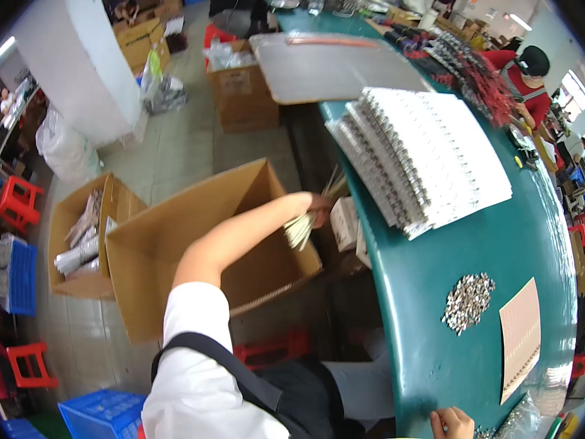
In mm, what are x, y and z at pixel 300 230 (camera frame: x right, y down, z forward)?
(16, 21, 453)

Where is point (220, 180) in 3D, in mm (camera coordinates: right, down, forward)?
(-209, -115, 630)

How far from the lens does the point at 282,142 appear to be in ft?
4.240

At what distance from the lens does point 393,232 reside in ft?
1.175

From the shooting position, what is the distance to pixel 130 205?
2.536 feet

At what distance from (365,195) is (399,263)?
0.422 ft

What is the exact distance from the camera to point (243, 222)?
0.375m

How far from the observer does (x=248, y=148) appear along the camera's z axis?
1289 millimetres

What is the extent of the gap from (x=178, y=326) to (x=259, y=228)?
0.223 meters

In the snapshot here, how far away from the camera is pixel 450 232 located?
1.170ft

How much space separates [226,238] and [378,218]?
0.823 ft

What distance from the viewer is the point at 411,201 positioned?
30.3 cm

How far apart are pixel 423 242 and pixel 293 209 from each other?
0.839 ft

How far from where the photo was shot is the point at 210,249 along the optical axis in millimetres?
319

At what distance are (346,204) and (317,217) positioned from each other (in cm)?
9.3

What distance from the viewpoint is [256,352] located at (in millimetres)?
807

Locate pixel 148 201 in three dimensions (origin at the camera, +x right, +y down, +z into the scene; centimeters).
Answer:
(-83.2, -11.9, 111.8)
